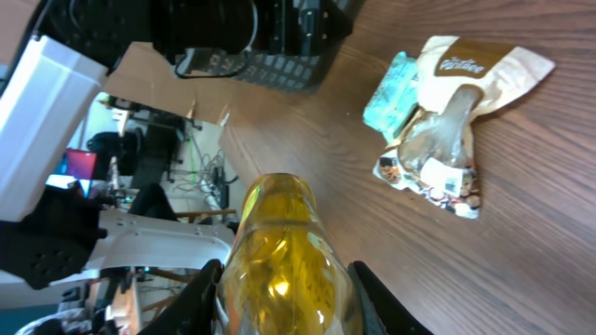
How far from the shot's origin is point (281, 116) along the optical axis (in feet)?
2.451

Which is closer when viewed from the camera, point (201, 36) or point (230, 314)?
point (230, 314)

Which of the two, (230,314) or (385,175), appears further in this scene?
(385,175)

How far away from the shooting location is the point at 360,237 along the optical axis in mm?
499

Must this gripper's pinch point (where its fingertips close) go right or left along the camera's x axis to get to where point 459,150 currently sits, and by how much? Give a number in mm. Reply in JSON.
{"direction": "right", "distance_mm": 191}

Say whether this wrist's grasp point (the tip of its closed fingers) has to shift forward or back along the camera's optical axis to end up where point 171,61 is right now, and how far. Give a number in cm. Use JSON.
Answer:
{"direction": "forward", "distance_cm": 20.5}

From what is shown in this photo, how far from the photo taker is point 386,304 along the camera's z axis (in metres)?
0.067

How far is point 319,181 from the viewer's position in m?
0.599

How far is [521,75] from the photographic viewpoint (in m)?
0.328

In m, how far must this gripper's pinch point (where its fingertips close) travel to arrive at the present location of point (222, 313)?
0.027

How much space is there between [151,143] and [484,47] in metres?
4.256

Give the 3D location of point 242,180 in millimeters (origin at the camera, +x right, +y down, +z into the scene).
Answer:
(-148, 41, 852)

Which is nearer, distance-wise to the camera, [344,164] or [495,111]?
[495,111]

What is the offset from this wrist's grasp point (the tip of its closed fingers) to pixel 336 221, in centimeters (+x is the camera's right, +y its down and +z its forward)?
(7.5, 6.5, 45.1)

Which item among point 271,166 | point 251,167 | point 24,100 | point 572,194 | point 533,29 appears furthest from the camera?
point 251,167

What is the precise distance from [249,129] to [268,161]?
0.159m

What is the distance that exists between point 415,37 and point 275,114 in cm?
38.9

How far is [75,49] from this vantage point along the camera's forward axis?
0.249m

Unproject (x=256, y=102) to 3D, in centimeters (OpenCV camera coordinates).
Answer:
(-11.0, -18.2, 86.2)

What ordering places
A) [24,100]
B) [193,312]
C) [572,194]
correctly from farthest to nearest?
[572,194]
[24,100]
[193,312]

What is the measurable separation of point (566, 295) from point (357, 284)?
0.338m

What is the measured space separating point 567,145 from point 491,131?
7.5 centimetres

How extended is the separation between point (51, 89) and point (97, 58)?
0.048 m

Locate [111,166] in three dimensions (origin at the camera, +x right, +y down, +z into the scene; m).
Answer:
(-2.210, -0.005, 3.603)

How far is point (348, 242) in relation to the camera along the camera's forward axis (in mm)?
516

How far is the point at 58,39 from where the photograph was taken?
9.55 inches

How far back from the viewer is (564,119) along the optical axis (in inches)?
12.43
